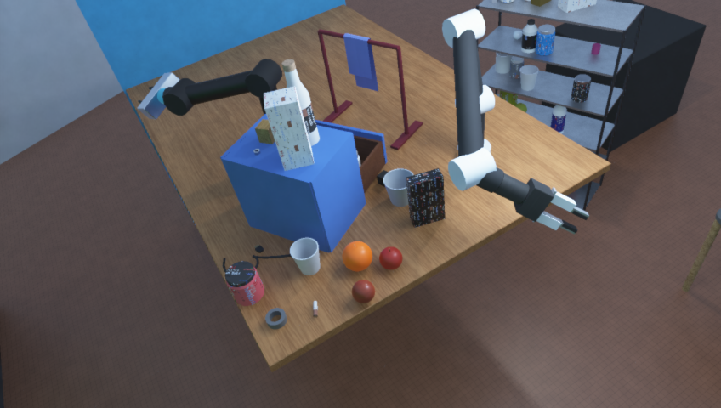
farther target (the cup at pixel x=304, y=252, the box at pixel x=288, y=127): The cup.
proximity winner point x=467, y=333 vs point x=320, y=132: Point x=320, y=132.
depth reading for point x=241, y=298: 1.32 meters.
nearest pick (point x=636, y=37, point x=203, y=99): Point x=203, y=99.
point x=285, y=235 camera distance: 1.50 meters.
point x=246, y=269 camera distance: 1.31 meters.
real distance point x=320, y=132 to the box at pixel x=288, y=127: 0.19 meters.
